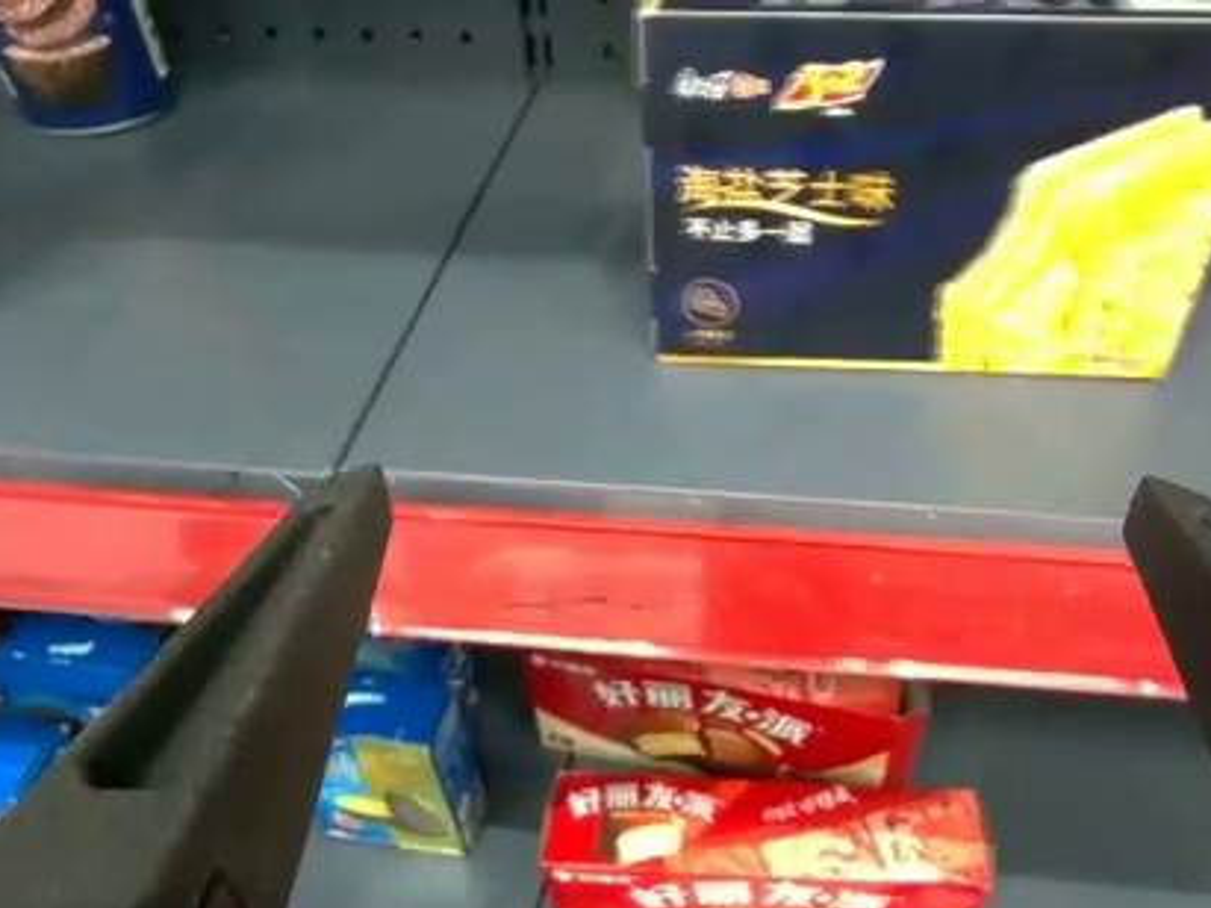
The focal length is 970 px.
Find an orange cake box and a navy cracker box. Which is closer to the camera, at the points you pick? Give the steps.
Orange cake box: pixel (705, 868), depth ≈ 49.0 cm
Navy cracker box: pixel (953, 166), depth ≈ 24.6 cm
Comparison: 24.6 < 49.0
Answer: navy cracker box
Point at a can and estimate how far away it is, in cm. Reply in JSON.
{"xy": [75, 48], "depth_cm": 39.7}
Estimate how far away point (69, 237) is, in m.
0.360
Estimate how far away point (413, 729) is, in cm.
51.7
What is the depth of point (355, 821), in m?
0.579
